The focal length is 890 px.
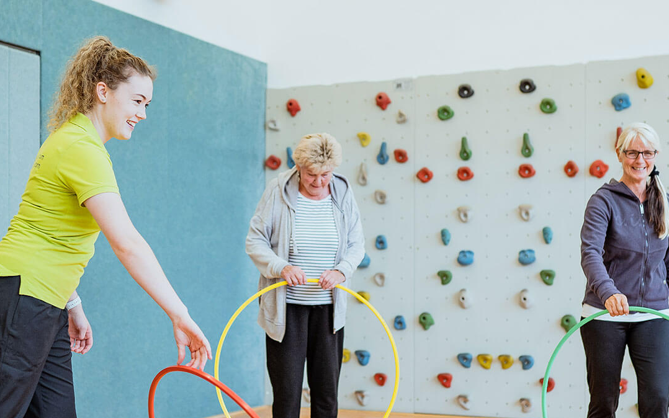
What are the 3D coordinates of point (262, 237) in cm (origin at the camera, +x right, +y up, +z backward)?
(-32, -13, -397)

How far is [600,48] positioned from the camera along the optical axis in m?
6.02

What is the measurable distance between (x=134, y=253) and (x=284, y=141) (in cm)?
461

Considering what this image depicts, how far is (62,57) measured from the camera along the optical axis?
5020 mm

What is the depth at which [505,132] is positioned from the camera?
6142mm

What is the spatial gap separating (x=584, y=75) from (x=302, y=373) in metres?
3.20

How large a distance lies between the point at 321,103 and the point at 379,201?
878mm

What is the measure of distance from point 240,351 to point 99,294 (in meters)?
1.59

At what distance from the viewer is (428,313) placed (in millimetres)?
6213

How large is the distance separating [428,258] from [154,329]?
198 cm

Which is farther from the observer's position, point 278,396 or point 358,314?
point 358,314

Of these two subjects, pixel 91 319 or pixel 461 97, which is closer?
pixel 91 319

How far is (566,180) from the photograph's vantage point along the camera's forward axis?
5.96 m

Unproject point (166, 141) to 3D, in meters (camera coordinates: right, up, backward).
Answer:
(-1.08, 0.43, -5.74)

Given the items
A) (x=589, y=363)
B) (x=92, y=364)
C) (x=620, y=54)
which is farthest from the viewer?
(x=620, y=54)

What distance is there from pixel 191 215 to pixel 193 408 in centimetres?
130

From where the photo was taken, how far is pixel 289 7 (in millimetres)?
6975

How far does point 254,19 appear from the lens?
272 inches

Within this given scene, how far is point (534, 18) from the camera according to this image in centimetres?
620

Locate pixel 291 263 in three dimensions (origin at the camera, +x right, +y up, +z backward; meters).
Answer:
(-0.19, -0.25, -3.95)

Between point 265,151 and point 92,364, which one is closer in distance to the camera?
point 92,364

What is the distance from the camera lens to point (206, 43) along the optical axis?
622 cm

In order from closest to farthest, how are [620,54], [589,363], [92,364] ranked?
[589,363] < [92,364] < [620,54]
